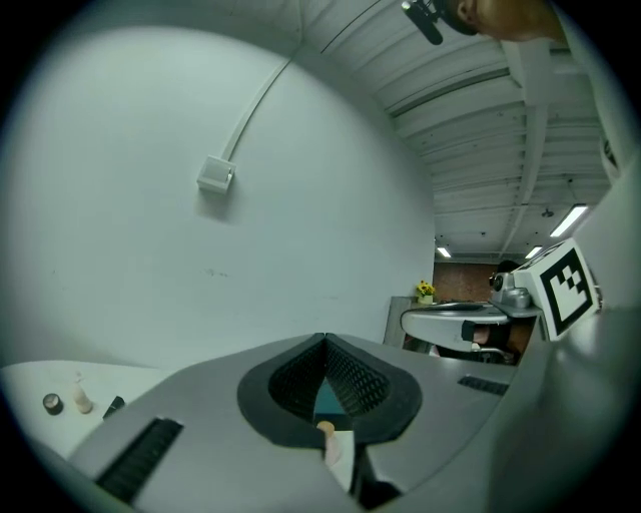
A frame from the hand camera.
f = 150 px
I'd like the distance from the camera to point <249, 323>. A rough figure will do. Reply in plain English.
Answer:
Approximately 0.43 m.
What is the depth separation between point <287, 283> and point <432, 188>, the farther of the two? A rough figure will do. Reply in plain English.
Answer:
Roughly 1.07 m farther from the camera.
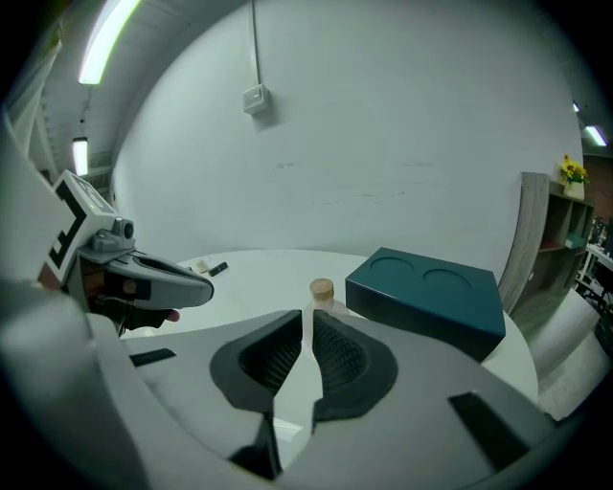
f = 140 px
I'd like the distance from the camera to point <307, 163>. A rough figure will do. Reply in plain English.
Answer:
Approximately 0.44 m.
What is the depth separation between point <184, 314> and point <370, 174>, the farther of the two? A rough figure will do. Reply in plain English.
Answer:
Roughly 0.12 m farther from the camera.
